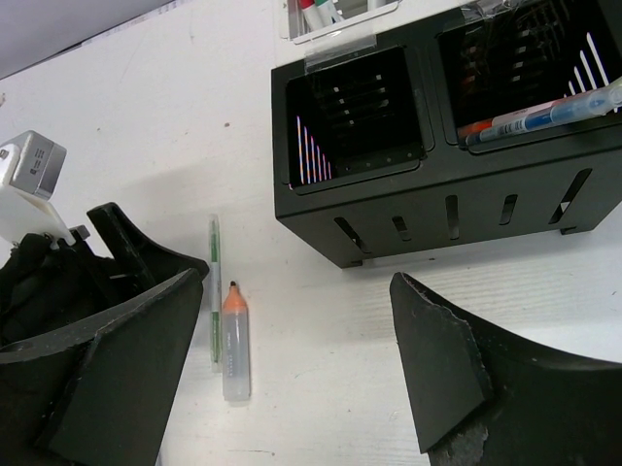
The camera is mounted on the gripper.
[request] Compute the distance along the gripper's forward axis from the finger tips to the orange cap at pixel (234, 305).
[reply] About 3.5 inches.
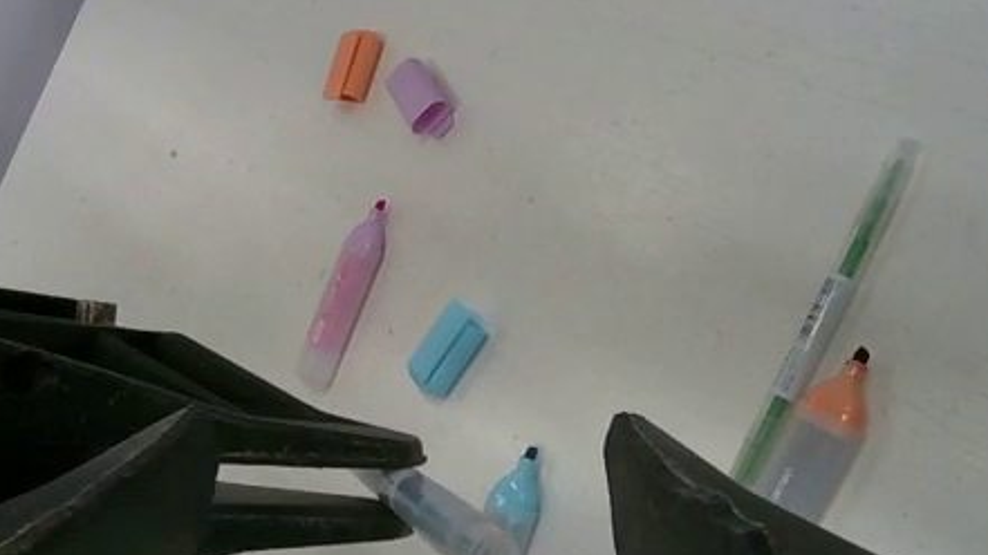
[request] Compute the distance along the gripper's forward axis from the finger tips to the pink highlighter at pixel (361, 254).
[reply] About 9.4 inches.
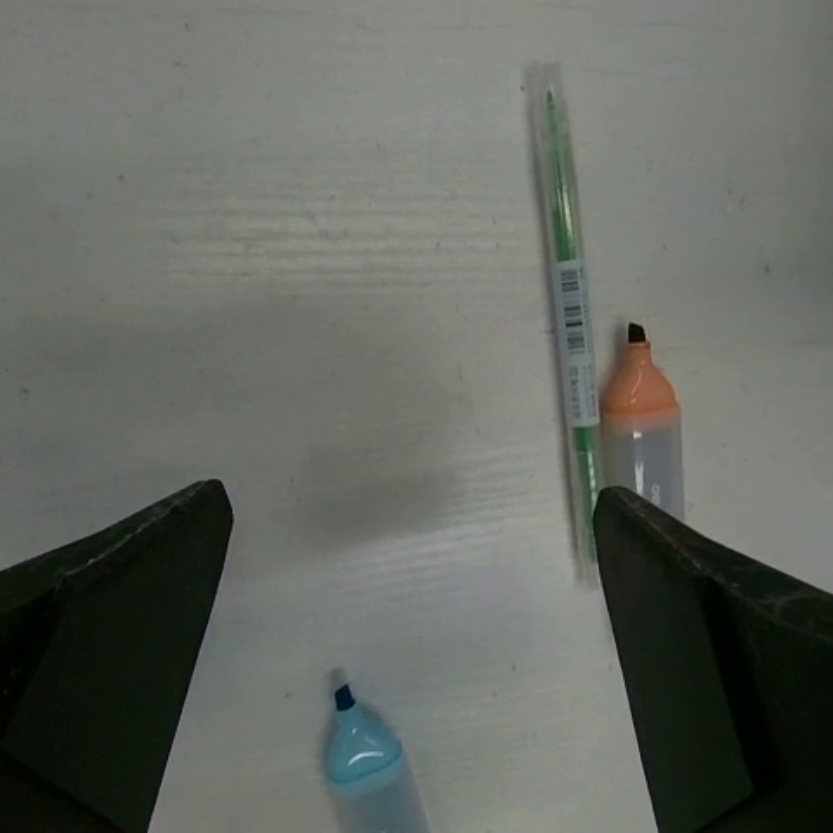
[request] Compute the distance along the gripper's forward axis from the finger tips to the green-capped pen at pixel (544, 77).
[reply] About 4.5 inches.
